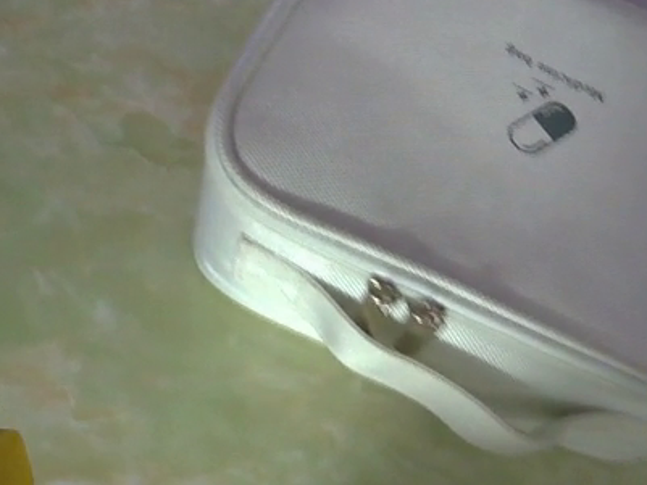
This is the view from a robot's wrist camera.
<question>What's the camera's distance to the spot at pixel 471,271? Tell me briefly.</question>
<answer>From the lens, the spot at pixel 471,271 is about 22.4 centimeters away.</answer>
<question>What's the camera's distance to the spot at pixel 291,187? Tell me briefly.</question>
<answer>From the lens, the spot at pixel 291,187 is about 22.2 centimeters away.</answer>
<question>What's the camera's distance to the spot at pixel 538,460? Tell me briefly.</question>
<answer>From the lens, the spot at pixel 538,460 is about 29.1 centimeters away.</answer>
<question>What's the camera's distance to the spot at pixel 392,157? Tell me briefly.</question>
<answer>From the lens, the spot at pixel 392,157 is about 24.0 centimeters away.</answer>
